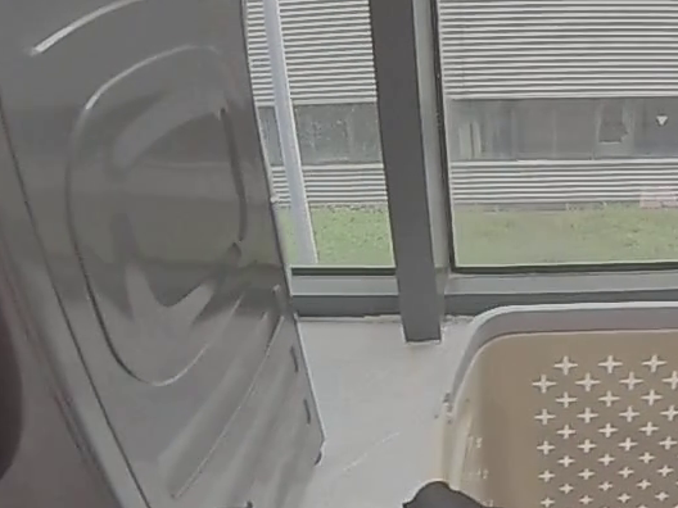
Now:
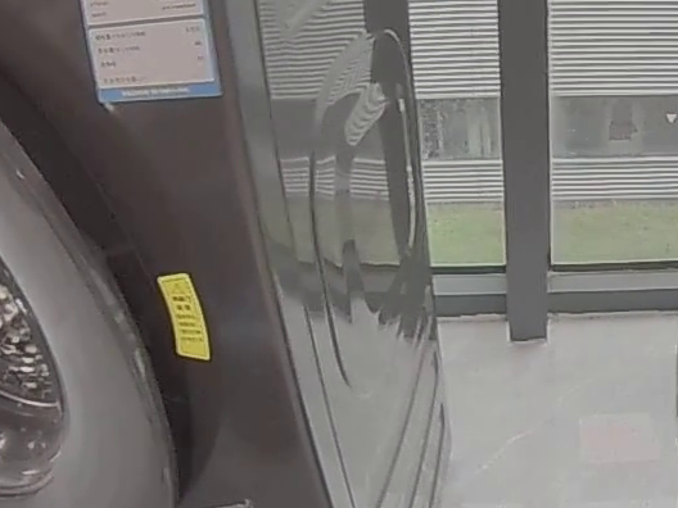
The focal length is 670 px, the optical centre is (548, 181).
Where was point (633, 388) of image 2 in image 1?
hidden
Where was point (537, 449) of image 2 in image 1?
[408, 448]
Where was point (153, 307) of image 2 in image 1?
out of view
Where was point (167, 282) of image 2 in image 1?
out of view
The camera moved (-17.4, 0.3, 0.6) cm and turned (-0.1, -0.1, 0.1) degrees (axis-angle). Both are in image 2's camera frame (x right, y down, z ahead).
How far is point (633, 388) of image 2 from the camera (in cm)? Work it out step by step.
Same point in image 1: hidden, so can't triangulate
Estimated depth ~ 97.4 cm
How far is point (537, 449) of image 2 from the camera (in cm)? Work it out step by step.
Same point in image 1: (408, 448)
Lens distortion: too large to triangulate
Estimated depth ~ 85.8 cm
